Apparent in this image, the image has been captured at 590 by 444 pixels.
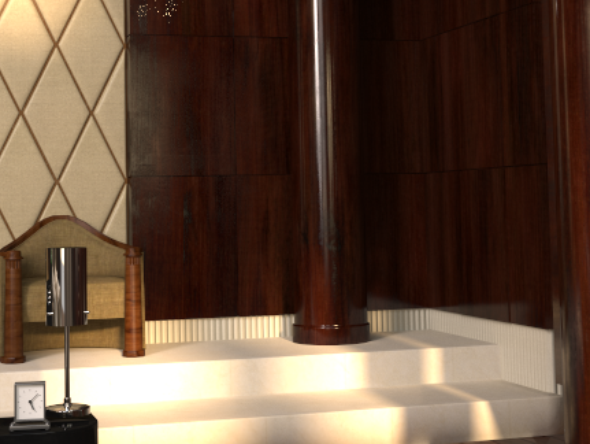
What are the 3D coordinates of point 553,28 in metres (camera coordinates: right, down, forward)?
(0.65, -0.49, 3.05)

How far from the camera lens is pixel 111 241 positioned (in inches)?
198

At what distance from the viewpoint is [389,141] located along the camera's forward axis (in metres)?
5.50

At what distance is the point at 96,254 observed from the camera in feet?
16.4

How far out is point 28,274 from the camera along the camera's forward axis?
4.91 metres

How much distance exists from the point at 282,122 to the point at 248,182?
310mm

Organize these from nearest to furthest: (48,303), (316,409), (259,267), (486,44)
(48,303)
(316,409)
(486,44)
(259,267)

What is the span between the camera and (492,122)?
4904 mm

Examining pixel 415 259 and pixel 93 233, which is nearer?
pixel 93 233

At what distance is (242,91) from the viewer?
529cm

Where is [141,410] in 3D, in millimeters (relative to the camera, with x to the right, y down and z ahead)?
(-541, 659, 4343)

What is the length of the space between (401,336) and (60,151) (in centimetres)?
166

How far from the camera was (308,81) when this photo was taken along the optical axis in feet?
16.5

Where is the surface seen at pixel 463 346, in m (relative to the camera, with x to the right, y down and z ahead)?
(0.67, 0.49, 4.92)

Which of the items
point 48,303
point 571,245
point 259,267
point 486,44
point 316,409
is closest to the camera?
point 48,303

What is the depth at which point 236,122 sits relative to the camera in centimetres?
528

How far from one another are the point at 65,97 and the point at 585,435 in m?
2.91

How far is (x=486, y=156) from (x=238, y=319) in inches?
50.7

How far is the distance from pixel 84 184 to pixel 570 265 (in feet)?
8.79

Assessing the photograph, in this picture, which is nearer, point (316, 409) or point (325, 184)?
point (316, 409)

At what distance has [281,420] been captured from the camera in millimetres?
4193

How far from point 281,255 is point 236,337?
0.40 m
